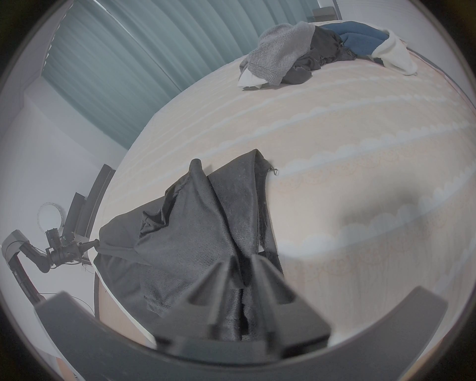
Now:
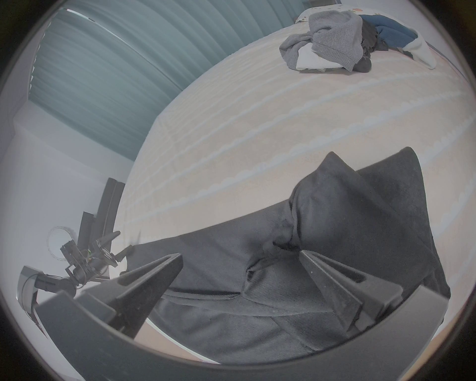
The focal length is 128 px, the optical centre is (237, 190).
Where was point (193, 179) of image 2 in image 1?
[147, 173]
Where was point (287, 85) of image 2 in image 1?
[225, 103]
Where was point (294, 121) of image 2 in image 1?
[207, 135]
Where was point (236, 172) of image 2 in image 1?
[165, 171]
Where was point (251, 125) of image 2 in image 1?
[187, 136]
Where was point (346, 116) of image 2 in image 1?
[240, 129]
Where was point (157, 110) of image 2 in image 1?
[157, 107]
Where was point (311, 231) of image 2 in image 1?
[173, 214]
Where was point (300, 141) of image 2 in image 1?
[200, 151]
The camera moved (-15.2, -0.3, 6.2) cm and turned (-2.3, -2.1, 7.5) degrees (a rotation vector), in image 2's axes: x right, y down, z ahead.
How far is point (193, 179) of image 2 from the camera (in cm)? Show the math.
Same point in image 1: (147, 173)
Lens distortion: too large to triangulate
Depth ≈ 25.6 cm
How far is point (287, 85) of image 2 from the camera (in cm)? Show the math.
Same point in image 1: (225, 103)
Lens distortion: too large to triangulate
Depth ≈ 21.0 cm
